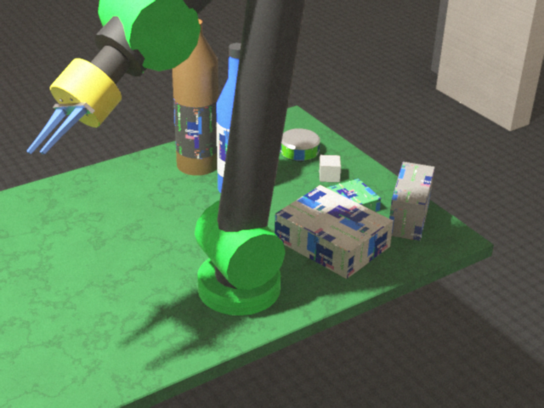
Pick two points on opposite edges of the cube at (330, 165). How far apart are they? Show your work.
Real span ≈ 5.1 cm
Endpoints: (330, 155), (330, 181)
Apparent span = 181 - 155 = 26 px
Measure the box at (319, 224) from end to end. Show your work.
Real span ≈ 18.6 cm
Endpoints: (285, 207), (378, 254)
Apparent span = √((378 - 285)² + (254 - 207)²) = 104 px
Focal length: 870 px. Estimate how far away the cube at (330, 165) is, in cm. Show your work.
Depth = focal length · real span / apparent span = 870 · 5.1 / 26 = 170.7 cm
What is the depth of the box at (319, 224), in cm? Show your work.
Depth = focal length · real span / apparent span = 870 · 18.6 / 104 = 155.6 cm
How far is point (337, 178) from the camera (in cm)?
174.5
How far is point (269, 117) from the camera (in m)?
1.259
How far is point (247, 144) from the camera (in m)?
1.279
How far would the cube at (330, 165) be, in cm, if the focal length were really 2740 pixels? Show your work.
Depth = focal length · real span / apparent span = 2740 · 5.1 / 26 = 537.5 cm
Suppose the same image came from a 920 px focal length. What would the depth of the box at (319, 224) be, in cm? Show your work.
Depth = focal length · real span / apparent span = 920 · 18.6 / 104 = 164.5 cm
